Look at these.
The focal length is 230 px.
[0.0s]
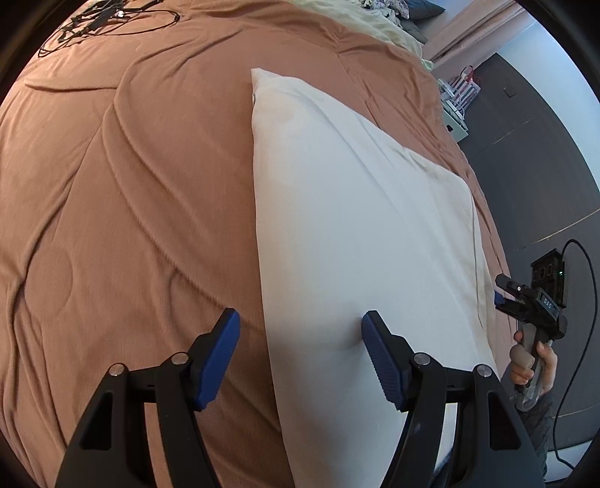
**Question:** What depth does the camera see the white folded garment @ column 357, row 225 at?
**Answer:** 5.9 inches

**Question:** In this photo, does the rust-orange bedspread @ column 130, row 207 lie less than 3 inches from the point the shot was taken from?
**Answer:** No

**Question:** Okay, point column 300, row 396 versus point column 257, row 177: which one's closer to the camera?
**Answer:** Point column 300, row 396

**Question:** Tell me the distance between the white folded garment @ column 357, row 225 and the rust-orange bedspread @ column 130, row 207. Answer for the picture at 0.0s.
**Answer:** 6.0 inches

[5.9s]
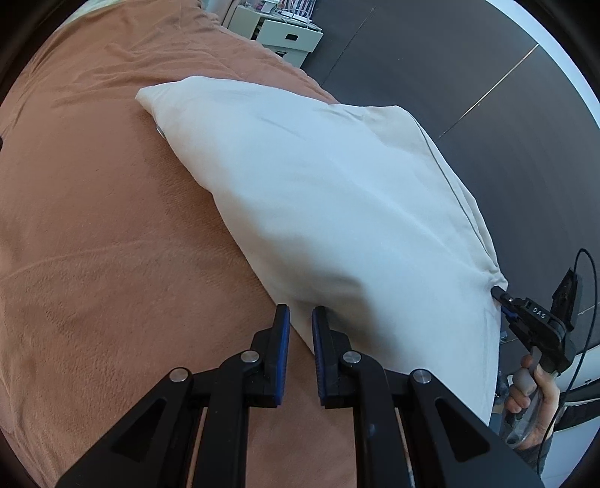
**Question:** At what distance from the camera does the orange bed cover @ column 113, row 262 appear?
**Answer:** 4.5 inches

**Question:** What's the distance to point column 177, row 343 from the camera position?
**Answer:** 4.8 inches

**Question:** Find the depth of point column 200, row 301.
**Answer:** 5.5 inches

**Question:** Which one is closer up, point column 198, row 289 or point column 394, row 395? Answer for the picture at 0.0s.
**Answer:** Point column 394, row 395

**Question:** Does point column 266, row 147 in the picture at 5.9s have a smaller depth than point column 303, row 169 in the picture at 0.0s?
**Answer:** Yes

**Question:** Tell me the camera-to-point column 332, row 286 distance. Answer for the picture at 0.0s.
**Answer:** 5.0 inches

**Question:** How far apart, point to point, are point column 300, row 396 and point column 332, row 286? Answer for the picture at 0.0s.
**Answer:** 2.5 inches

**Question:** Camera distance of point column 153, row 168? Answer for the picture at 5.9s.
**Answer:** 6.0 inches

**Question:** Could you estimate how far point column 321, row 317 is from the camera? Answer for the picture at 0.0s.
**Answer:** 4.7 inches

